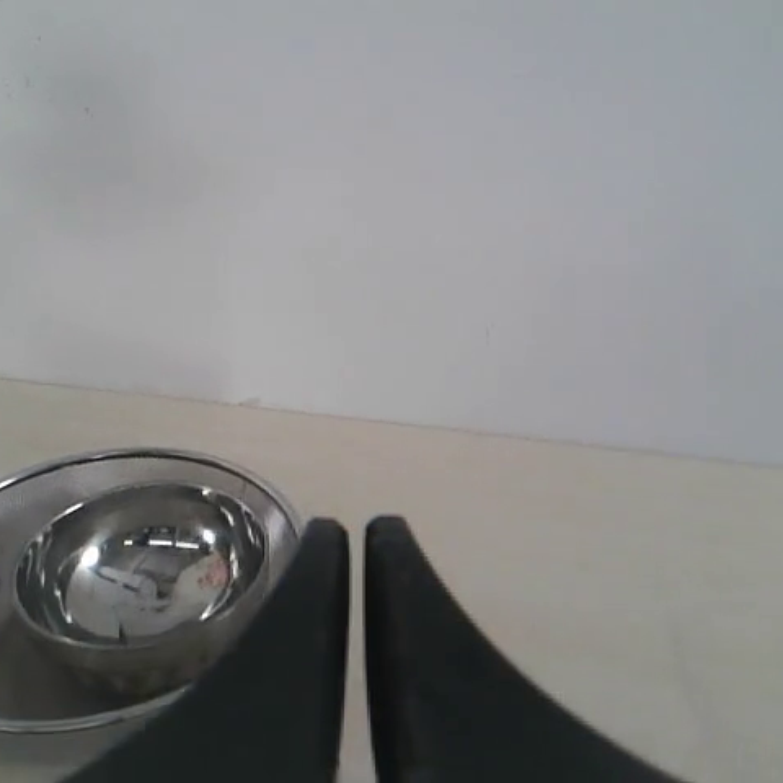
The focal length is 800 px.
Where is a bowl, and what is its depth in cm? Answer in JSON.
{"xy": [136, 586], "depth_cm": 47.0}
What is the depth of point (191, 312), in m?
0.714
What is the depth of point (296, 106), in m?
0.619
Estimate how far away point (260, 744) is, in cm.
6.5
